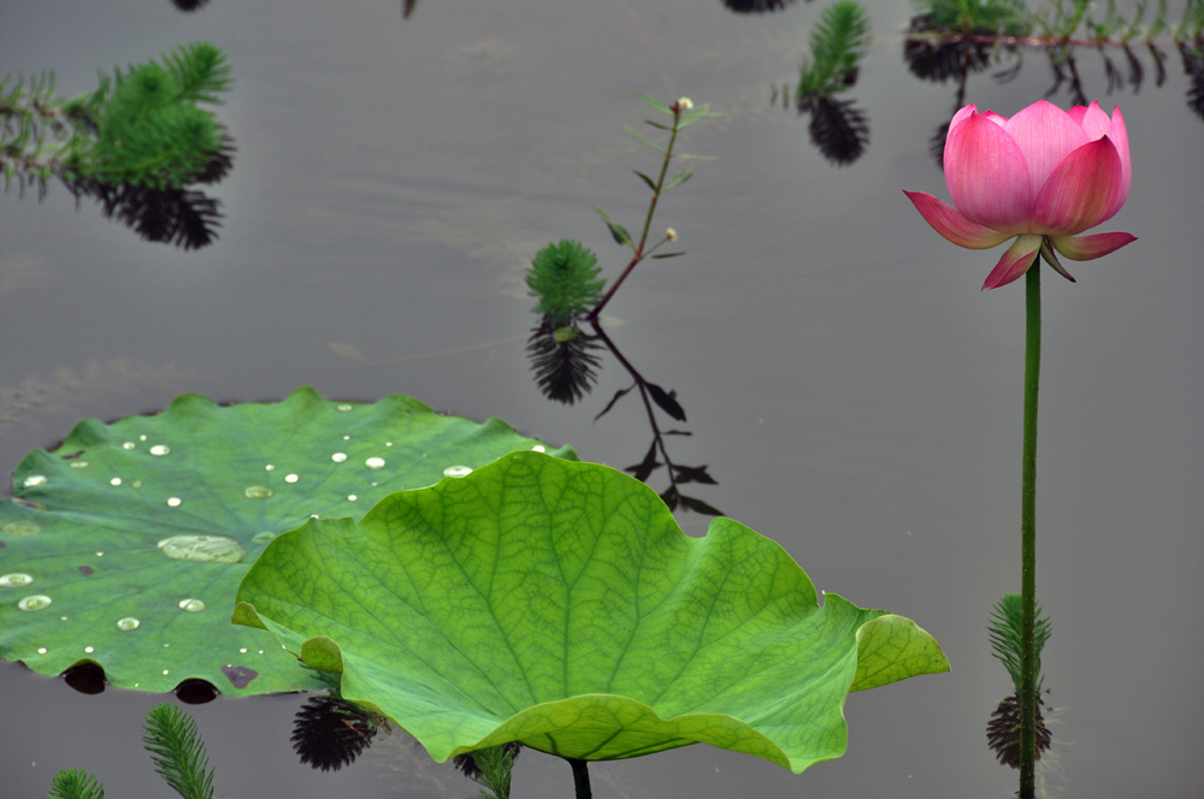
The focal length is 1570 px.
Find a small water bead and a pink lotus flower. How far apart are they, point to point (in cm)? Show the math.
Small water bead: pixel (202, 549), depth ~ 131.1 cm
Pink lotus flower: pixel (1032, 184), depth ~ 100.0 cm
Gap in the image plane ~ 66.1 cm
Depth gap = 131.1 - 100.0 = 31.1 cm
Distance = sqrt(gap in the image plane**2 + depth gap**2) = sqrt(66.1**2 + 31.1**2) = 73.1 cm
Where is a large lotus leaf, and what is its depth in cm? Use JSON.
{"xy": [577, 621], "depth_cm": 110.6}
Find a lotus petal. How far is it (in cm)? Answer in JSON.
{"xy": [987, 176], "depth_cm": 100.3}
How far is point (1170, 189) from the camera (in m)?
1.935
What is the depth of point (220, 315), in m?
1.701
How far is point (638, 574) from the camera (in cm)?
113.1
